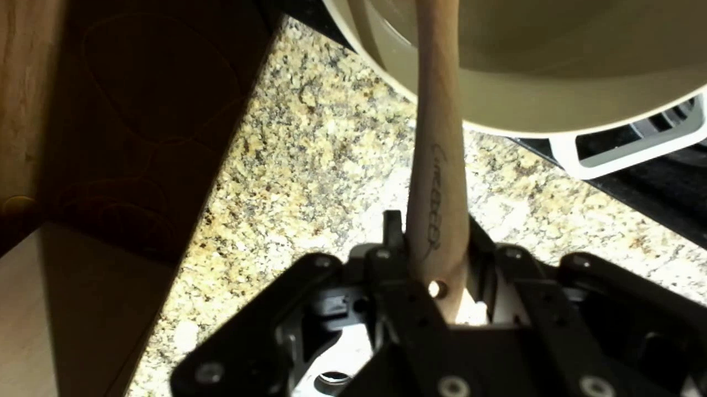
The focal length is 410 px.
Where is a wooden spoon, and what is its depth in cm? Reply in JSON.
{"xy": [438, 215], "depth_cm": 14.0}
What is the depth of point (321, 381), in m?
0.867
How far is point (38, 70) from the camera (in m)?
1.216
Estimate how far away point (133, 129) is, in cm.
129.9
